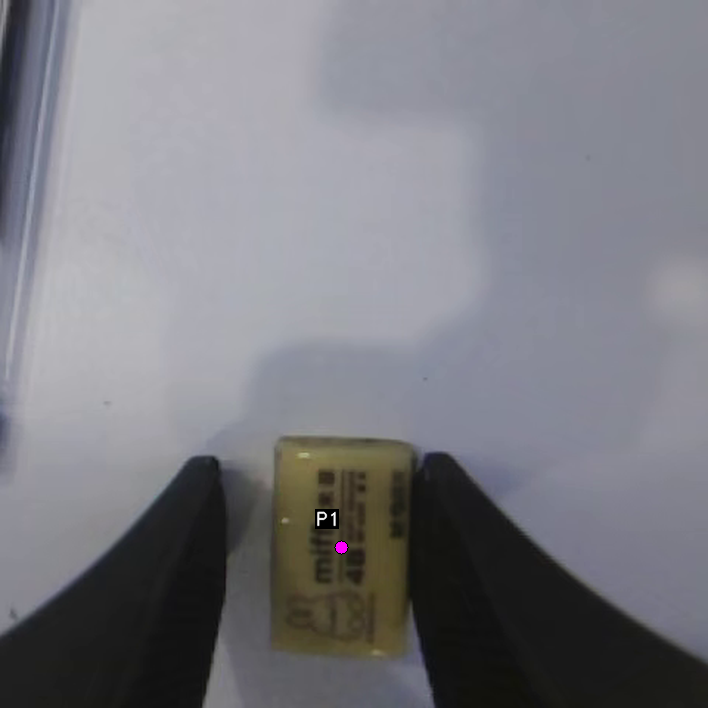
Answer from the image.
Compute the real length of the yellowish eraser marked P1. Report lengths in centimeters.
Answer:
3.4 cm
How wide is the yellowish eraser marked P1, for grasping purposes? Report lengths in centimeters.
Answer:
2.1 cm
